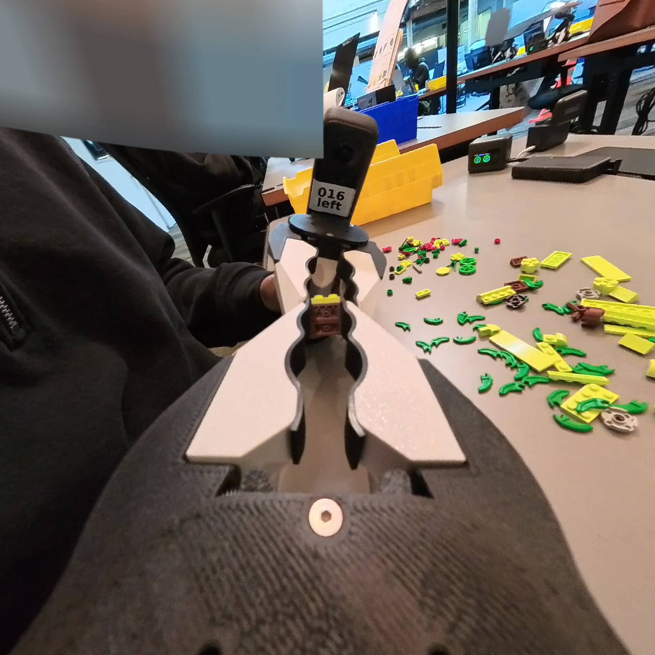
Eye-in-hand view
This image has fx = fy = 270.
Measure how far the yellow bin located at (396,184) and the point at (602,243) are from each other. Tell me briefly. About 0.325 metres apart.
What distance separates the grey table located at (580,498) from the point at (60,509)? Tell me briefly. Estimated: 0.265 metres.
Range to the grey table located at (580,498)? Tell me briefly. Approximately 0.150 metres.
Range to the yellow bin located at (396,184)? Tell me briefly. It's about 0.517 metres away.
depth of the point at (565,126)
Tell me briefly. The camera is 0.584 metres from the point at (565,126).
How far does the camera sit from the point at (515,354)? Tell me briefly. It's 0.226 metres away.
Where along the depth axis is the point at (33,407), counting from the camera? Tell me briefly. 0.143 metres, roughly.
